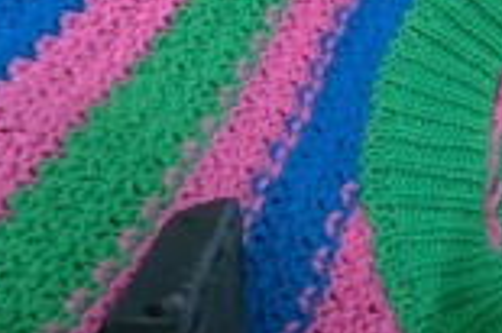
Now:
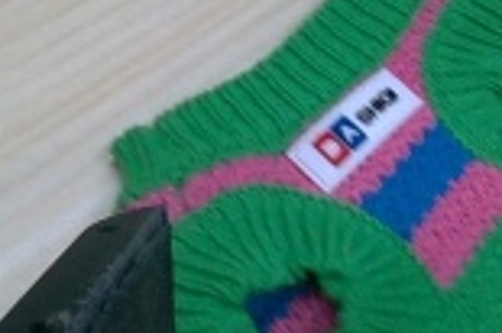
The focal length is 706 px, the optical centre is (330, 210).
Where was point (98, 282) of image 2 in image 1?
on the gripper
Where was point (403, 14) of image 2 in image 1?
out of view
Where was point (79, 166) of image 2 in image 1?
out of view
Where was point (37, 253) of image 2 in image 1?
out of view
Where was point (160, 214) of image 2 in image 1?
on the gripper
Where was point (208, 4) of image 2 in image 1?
out of view
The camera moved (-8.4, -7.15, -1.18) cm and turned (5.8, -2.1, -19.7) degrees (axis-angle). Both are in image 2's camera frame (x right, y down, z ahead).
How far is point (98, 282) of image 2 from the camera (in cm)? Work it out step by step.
In image 1: it moves with the camera, so can't triangulate
Estimated depth ≈ 7.7 cm
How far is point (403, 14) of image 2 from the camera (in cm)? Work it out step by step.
In image 1: out of view, so can't triangulate
Estimated depth ≈ 19.6 cm
